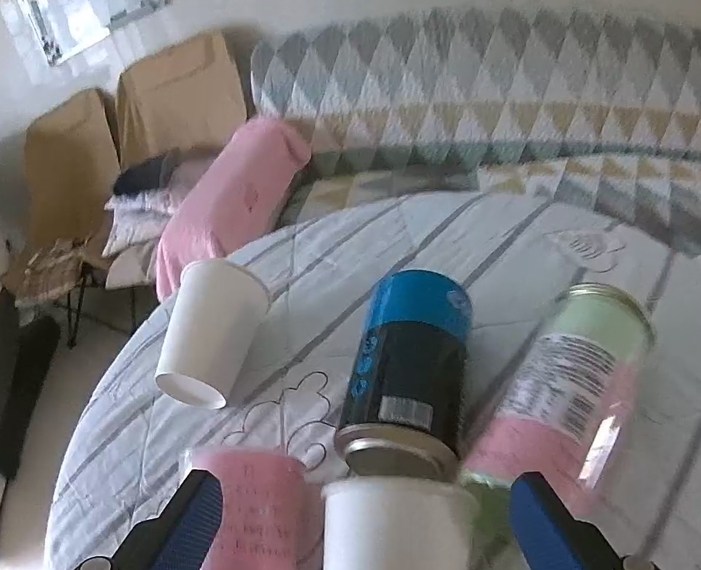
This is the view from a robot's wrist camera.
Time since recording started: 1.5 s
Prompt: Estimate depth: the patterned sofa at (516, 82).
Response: 107.6 centimeters

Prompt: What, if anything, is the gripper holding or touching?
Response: It doesn't appear to be gripping anything, though a white paper cup is between its fingers.

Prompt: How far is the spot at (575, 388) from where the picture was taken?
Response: 17.3 centimeters

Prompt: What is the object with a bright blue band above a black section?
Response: It is a can.

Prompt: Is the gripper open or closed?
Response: The gripper is open.

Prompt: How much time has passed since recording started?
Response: 1.5 s

